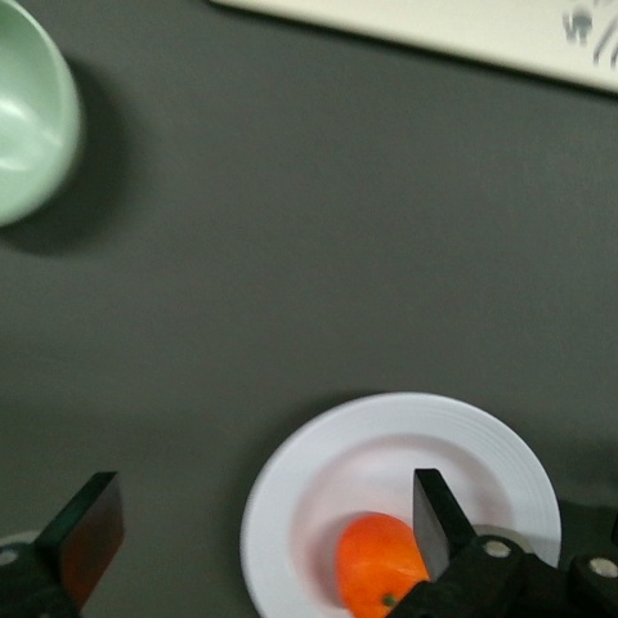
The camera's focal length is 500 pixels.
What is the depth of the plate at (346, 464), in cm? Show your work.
True size ~ 20.9 cm
Edges: (242, 536), (539, 462)
Size in the image = sqrt((539 - 242)**2 + (536 - 462)**2) = 306 px
Distance from the camera = focal length * true size / size in the image = 500 * 20.9 / 306 = 34.2 cm
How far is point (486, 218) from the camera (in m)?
0.345
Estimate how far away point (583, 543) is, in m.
0.378
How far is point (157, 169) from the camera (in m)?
0.336
